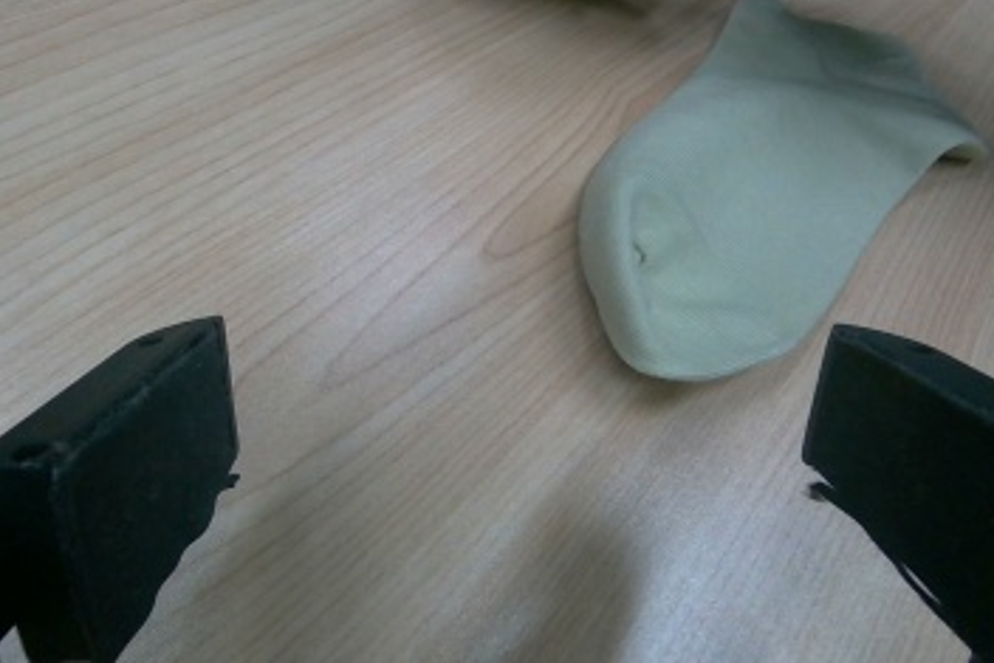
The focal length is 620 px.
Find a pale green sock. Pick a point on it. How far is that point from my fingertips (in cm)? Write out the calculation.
Where the fingertips would meet: at (515, 365), depth ≈ 11.4 cm
Pale green sock: at (744, 190), depth ≈ 17.5 cm
Ahead = object depth − fingertip depth = 17.5 − 11.4 = 6.1 cm
Right of the fingertips ≈ 7.1 cm
Down from the fingertips ≈ -4.6 cm
Total distance = √(ahead² + right² + down²) = √(6.1² + 7.1² + (-4.6)²) = 10.4 cm
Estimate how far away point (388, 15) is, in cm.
19.1
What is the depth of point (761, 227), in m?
0.167
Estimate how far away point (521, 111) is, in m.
0.178
